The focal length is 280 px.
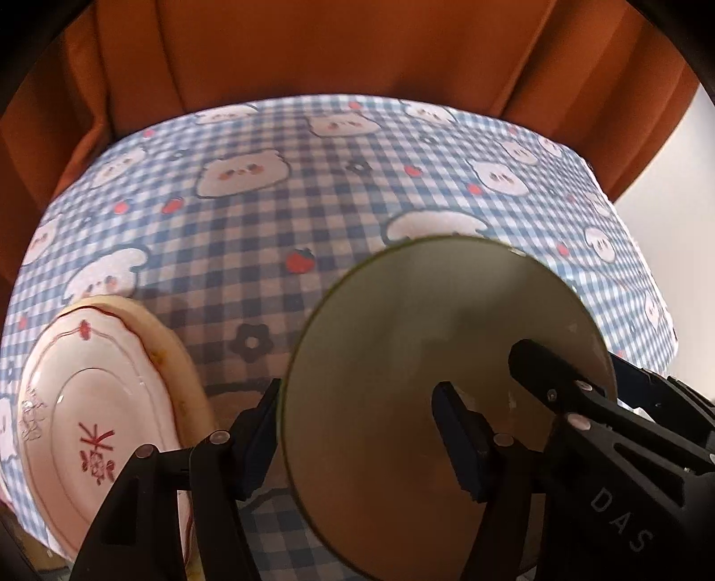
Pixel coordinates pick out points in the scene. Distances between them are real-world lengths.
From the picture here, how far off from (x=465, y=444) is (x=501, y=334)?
0.059 meters

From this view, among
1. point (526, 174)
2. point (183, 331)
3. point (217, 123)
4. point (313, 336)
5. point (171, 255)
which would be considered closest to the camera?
point (313, 336)

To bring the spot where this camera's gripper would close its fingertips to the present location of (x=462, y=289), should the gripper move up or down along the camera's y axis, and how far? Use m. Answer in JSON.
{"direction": "up", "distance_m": 0.044}

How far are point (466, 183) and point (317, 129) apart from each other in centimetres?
20.3

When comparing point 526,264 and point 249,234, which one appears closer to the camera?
point 526,264

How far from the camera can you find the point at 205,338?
16.7 cm

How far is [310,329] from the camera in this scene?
3.18 inches

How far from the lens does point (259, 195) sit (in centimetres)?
23.0

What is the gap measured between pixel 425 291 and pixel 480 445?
6.2 cm

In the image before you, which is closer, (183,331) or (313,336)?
(313,336)

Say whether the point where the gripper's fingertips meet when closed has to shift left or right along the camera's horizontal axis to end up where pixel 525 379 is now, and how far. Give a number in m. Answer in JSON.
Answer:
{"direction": "right", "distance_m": 0.069}

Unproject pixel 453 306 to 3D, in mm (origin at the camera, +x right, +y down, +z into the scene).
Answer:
(40, -2, 114)

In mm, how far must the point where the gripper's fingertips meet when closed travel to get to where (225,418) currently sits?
92

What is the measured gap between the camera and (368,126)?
0.320 metres

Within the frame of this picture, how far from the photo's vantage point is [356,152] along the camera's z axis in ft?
0.928

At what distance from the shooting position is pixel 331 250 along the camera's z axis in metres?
0.214

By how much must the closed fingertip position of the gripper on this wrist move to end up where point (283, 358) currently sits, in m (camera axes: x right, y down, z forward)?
(-0.049, -0.005, 0.041)

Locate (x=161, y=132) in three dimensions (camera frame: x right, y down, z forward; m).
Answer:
(-0.306, -0.278, 0.270)

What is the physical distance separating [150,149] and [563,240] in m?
0.589

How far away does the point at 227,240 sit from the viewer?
0.666 ft

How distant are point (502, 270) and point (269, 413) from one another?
105 millimetres

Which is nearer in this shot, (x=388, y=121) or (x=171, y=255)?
(x=171, y=255)

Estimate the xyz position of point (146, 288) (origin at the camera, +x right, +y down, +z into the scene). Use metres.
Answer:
(-0.173, -0.020, 0.173)

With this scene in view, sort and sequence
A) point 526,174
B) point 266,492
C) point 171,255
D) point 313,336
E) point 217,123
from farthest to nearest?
point 526,174 > point 217,123 > point 171,255 > point 266,492 > point 313,336

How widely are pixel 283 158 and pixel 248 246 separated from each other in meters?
0.128

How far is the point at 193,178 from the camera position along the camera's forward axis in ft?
0.757

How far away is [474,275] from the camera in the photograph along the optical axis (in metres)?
0.105
